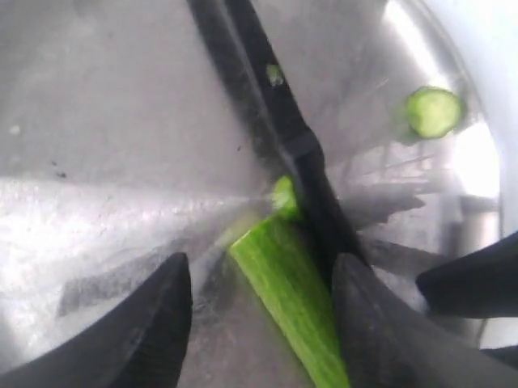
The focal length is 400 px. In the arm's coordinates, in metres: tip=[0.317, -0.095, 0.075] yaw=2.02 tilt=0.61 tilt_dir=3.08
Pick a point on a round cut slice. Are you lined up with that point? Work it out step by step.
Round cut slice: at (433, 111)
Spot straight below the gripper: (222, 271)
Gap right in the picture ≈ 0.111 m
Gap up in the picture ≈ 0.081 m
Picture right, in the arm's axes = (cos(yaw), sin(yaw)) = (cos(2.02), sin(2.02)) = (-0.434, 0.901)
Picture up, in the arm's axes = (-sin(yaw), cos(yaw)) = (-0.901, -0.434)
Move = gap right × picture right + gap up × picture up = 0.111 × (-0.434, 0.901) + 0.081 × (-0.901, -0.434) = (-0.121, 0.065) m
New position = tip + move = (0.317, -0.095) + (-0.121, 0.065) = (0.196, -0.030) m
Length of the move = √((-0.121)² + 0.065²) = 0.137 m
Lined up (within 0.02 m)? 0.137 ≥ 0.02, so no
